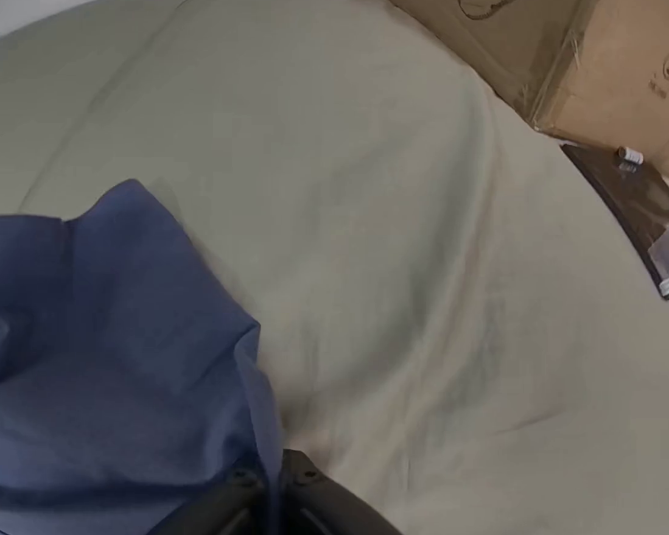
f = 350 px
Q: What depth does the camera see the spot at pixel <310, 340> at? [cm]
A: 13.3 cm.
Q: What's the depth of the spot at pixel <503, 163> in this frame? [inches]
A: 8.9 in.
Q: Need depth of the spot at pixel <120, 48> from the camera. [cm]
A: 27.0 cm.
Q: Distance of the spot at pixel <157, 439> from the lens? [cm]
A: 9.9 cm.
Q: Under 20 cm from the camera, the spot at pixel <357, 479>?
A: Yes.
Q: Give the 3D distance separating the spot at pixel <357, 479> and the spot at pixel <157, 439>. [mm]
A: 73 mm.
